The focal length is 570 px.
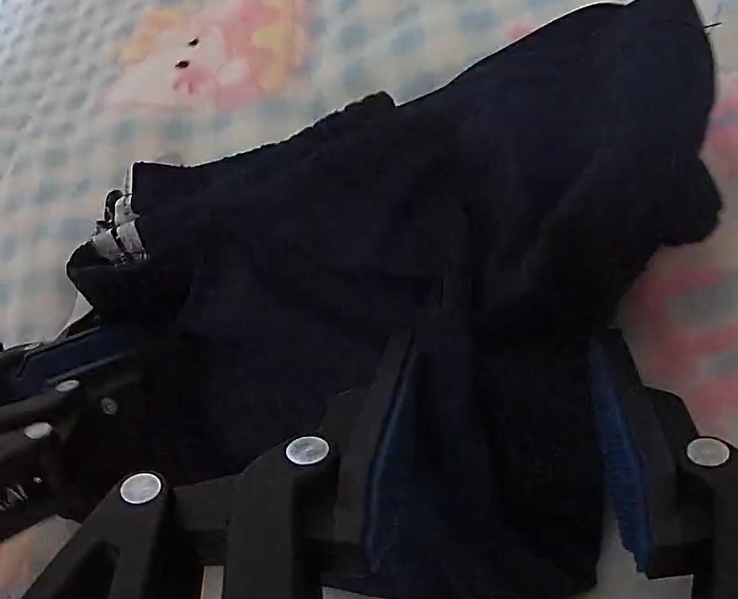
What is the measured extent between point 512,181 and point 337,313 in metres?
0.054

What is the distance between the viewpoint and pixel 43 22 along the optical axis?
15.76 inches

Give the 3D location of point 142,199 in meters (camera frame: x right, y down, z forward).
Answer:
(-0.079, -0.030, 0.181)

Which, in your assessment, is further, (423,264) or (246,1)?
(246,1)

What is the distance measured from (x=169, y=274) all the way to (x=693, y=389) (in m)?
0.147

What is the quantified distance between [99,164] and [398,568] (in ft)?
0.841

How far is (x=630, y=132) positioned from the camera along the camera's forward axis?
95mm

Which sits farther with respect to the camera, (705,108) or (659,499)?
(705,108)

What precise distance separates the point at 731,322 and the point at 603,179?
0.049 m

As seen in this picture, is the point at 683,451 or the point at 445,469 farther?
the point at 445,469

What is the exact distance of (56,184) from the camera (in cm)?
28.5

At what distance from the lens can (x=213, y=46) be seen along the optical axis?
0.292 meters

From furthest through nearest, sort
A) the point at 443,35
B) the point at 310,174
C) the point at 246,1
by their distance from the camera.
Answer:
the point at 246,1 → the point at 443,35 → the point at 310,174

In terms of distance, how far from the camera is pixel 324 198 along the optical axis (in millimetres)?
144

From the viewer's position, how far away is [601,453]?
10.0 centimetres

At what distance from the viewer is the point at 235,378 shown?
0.153 metres

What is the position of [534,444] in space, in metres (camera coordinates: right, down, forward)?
(0.031, 0.029, 0.104)

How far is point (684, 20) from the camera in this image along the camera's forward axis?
9.8 centimetres

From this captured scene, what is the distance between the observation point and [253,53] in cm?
27.5

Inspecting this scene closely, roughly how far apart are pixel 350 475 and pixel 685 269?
9.4 cm

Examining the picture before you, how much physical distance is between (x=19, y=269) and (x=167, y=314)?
0.524 feet

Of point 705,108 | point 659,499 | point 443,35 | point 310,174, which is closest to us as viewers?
point 659,499

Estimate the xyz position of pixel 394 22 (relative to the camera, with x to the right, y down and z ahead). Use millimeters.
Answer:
(7, -121, 228)
